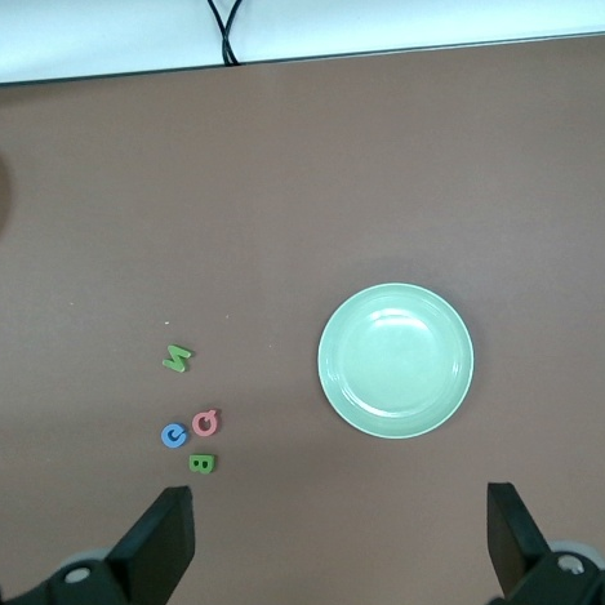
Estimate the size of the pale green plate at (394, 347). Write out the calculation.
Real span ≈ 19.7 cm
Opposite edges: (396, 284), (396, 437)
Span in pixels = 437 − 284 = 153 px
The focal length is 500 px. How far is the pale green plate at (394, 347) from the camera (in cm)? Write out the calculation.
Depth = focal length × real span / span in pixels = 500 × 19.7 / 153 = 64.4 cm
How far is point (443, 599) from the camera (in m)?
0.653
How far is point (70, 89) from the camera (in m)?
0.677
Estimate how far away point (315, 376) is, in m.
0.662
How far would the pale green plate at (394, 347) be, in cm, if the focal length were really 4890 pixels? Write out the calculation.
Depth = focal length × real span / span in pixels = 4890 × 19.7 / 153 = 629.6 cm
